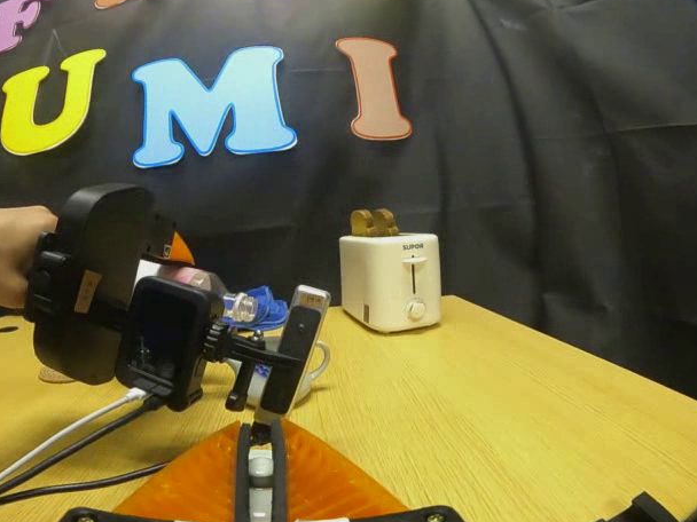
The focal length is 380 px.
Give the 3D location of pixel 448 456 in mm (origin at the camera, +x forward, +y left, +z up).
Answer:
(233, -85, -161)

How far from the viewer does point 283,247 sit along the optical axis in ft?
2.447

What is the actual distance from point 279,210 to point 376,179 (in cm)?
22.8

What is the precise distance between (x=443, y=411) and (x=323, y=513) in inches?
10.26

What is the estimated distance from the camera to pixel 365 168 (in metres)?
0.776

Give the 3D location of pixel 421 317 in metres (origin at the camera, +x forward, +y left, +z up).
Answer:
(0.561, -0.116, -0.098)

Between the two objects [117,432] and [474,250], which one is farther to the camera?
[474,250]

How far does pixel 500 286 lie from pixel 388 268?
387 millimetres

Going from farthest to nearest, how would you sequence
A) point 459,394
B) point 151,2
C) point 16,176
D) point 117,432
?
point 151,2
point 16,176
point 459,394
point 117,432

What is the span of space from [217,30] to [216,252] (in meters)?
0.620

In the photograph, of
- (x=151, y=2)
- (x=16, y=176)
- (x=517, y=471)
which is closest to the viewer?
(x=517, y=471)

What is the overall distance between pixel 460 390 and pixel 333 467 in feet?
0.924

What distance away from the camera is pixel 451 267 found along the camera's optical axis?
82.7 centimetres

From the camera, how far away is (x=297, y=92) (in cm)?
72.3

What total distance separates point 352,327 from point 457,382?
10.60 inches

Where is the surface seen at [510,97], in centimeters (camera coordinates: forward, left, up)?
(77.1, -43.3, 44.7)

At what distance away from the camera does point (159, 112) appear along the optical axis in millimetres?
649

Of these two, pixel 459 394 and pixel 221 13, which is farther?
pixel 221 13

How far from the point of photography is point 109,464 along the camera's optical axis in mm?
196

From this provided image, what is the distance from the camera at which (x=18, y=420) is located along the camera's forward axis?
0.222 meters

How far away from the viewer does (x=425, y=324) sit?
572 mm

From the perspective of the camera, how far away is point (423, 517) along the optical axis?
67 millimetres
